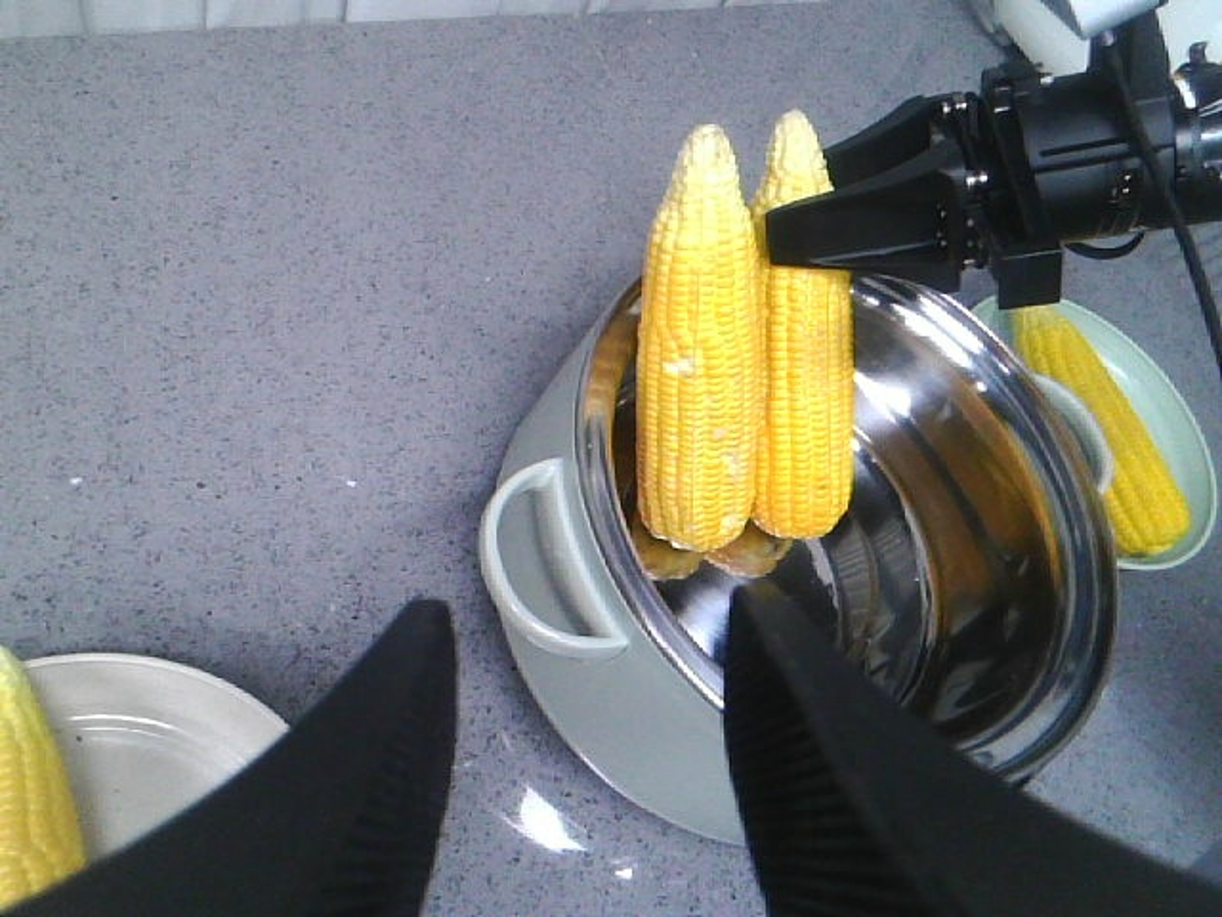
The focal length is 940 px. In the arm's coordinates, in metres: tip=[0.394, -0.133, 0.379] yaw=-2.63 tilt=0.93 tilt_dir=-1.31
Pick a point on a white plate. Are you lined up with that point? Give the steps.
White plate: at (149, 730)
Spot straight below the gripper: (323, 859)
Offset right in the image ≈ -0.070 m
Offset up in the image ≈ 0.041 m
Image right, in the arm's axes = (cos(yaw), sin(yaw)) = (cos(-2.63), sin(-2.63)) = (-0.872, -0.490)
Image up, in the arm's axes = (-sin(yaw), cos(yaw)) = (0.490, -0.872)
Move = offset right · image right + offset up · image up = -0.070 · (-0.872, -0.490) + 0.041 · (0.490, -0.872) = (0.081, -0.001) m
New position = tip + move = (0.394, -0.133) + (0.081, -0.001) = (0.475, -0.134) m
Distance to move = √(0.081² + (-0.001)²) = 0.081 m
Lined up (within 0.02 m)? 0.081 ≥ 0.02, so no
